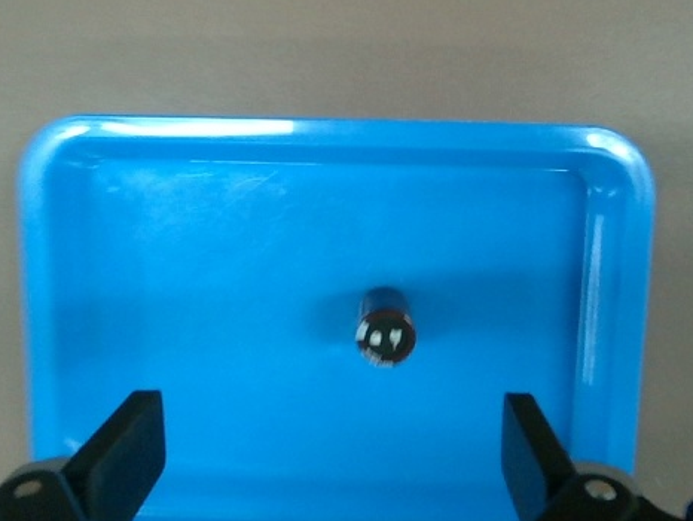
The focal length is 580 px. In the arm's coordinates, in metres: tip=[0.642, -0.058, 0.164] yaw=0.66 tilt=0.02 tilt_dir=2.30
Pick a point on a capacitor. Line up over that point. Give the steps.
Capacitor: at (385, 329)
Going straight down, the gripper lands at: (352, 293)
Error right in the picture ~ 0.018 m
Error up in the picture ~ -0.009 m
Picture right, in the arm's axes = (cos(yaw), sin(yaw)) = (cos(0.66), sin(0.66)) = (0.790, 0.613)
Picture up, in the arm's axes = (-sin(yaw), cos(yaw)) = (-0.613, 0.790)
Move = error right * picture right + error up * picture up = 0.018 * (0.790, 0.613) + (-0.009) * (-0.613, 0.790) = (0.020, 0.004) m
New position = tip + move = (0.642, -0.058) + (0.020, 0.004) = (0.662, -0.054) m
Distance to move = sqrt(0.020**2 + 0.004**2) = 0.02040 m
Lined up already (within 0.02 m)? 0.02040 >= 0.02, so no
